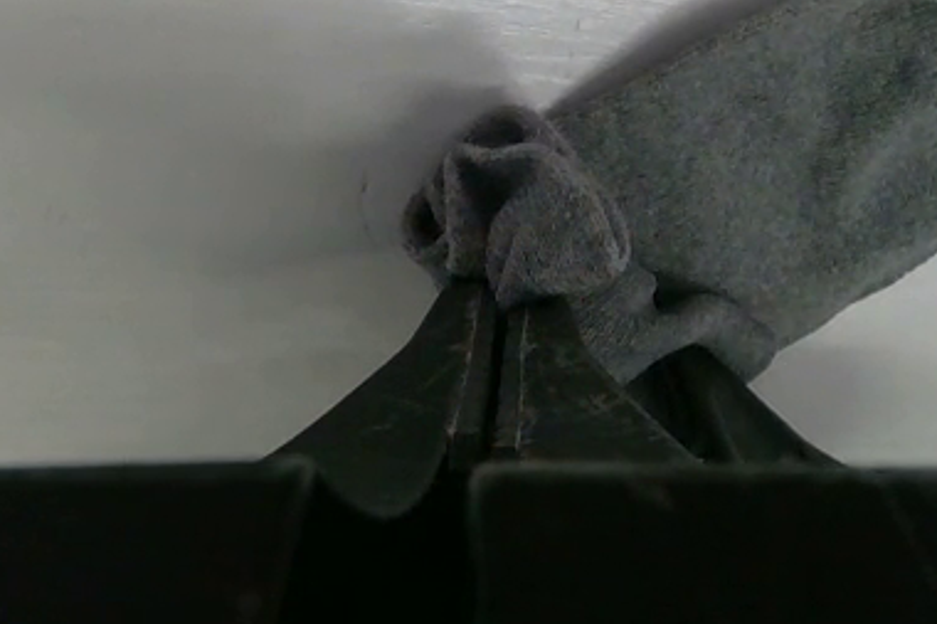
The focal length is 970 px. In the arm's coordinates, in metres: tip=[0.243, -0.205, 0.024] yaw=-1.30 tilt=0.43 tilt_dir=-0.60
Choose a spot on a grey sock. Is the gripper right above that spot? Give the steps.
Grey sock: pixel (713, 203)
Where the gripper would land: (480, 226)
Gap right in the picture ≈ 0.039 m
Gap up in the picture ≈ 0.001 m
Picture right, in the arm's axes = (cos(yaw), sin(yaw)) = (cos(-1.30), sin(-1.30)) = (0.267, -0.964)
Picture up, in the arm's axes = (-sin(yaw), cos(yaw)) = (0.964, 0.267)
Move = gap right × picture right + gap up × picture up = 0.039 × (0.267, -0.964) + 0.001 × (0.964, 0.267) = (0.011, -0.037) m
Goal = tip + move = (0.243, -0.205) + (0.011, -0.037) = (0.254, -0.242) m
Length of the move = √(0.011² + (-0.037)²) = 0.039 m
Lined up (within 0.02 m)? 0.039 ≥ 0.02, so no
